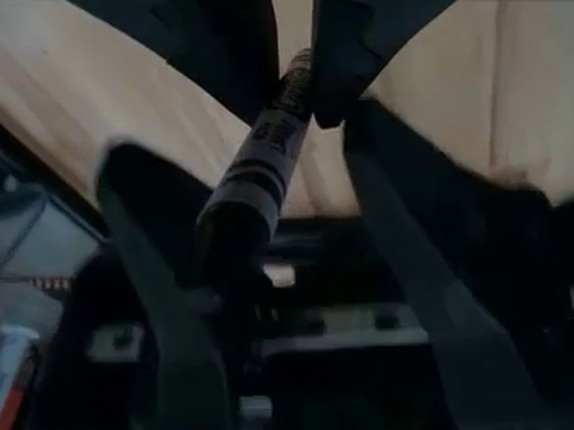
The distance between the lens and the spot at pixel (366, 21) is 62 mm.
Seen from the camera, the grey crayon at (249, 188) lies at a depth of 75 mm.
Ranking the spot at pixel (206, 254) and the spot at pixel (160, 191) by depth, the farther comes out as the spot at pixel (160, 191).
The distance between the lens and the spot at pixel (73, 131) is 450 mm.
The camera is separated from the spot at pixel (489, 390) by 110 mm.
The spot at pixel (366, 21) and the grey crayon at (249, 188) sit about 28 mm from each other.
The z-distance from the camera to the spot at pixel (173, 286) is 107 mm.
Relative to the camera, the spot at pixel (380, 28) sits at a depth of 63 mm.
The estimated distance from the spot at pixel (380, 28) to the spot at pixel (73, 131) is 431 mm.
